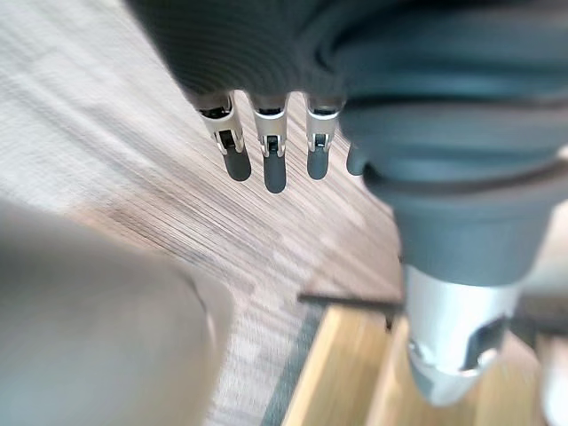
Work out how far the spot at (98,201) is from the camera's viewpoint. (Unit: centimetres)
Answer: Around 45.5 cm
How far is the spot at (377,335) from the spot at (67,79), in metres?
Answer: Around 0.757 m
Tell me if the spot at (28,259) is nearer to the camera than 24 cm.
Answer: Yes
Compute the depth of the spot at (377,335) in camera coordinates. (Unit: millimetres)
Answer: Around 584 mm
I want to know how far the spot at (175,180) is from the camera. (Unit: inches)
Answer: Around 20.6 in
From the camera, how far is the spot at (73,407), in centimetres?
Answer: Around 12.4 cm
